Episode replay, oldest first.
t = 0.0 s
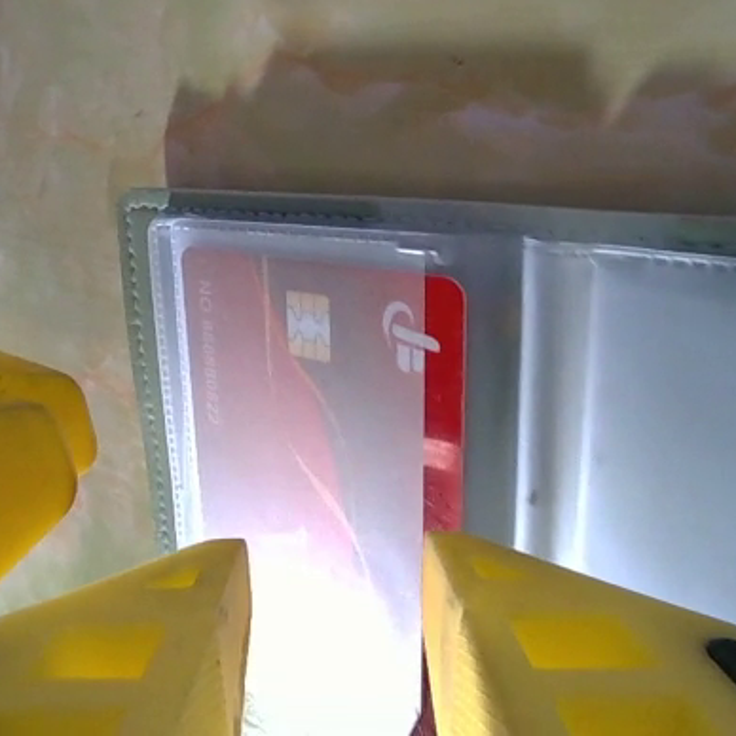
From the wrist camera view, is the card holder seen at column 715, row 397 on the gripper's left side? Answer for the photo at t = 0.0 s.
no
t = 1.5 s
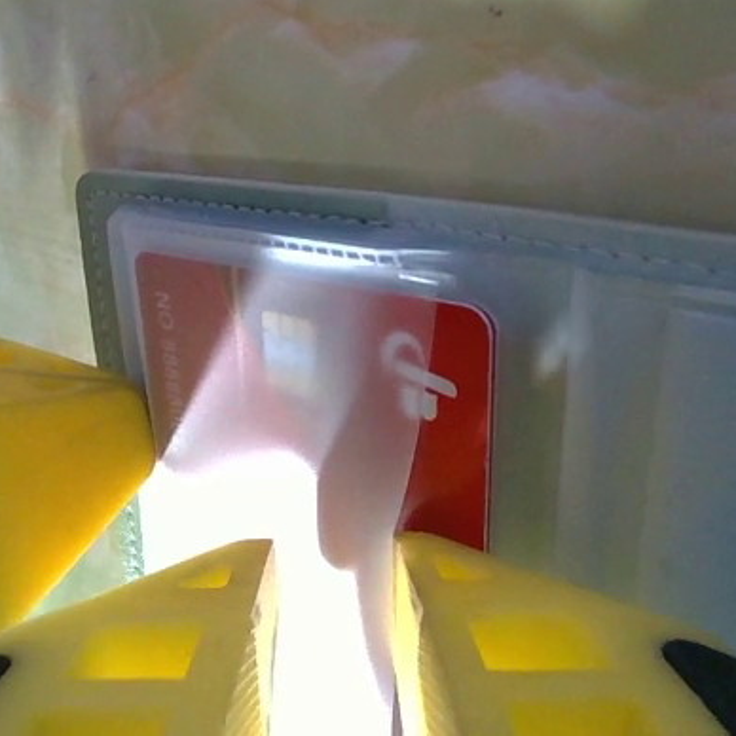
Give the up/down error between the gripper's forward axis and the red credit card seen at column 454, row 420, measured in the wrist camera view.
2.2 cm up
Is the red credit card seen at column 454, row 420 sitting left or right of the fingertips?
right
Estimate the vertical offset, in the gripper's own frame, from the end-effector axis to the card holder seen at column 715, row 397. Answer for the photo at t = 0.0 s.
2.4 cm up
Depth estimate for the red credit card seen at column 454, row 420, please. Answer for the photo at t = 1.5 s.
8.5 cm
